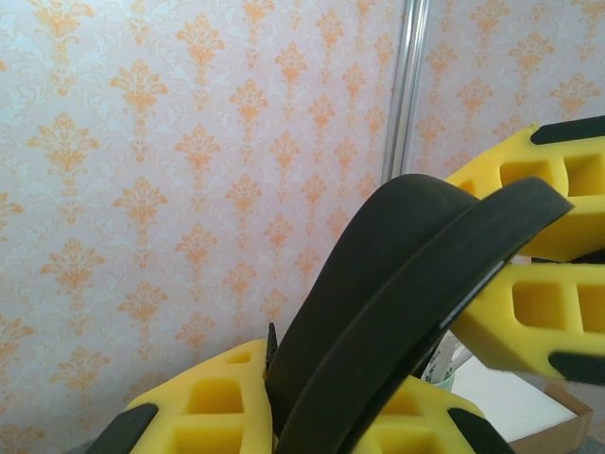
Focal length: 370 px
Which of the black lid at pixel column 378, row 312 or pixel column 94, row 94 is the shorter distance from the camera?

black lid at pixel column 378, row 312

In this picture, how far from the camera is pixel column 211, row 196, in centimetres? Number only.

48.5

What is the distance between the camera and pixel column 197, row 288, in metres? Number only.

0.501

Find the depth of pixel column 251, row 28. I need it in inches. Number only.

18.4

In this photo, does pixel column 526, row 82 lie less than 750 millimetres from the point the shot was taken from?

Yes.

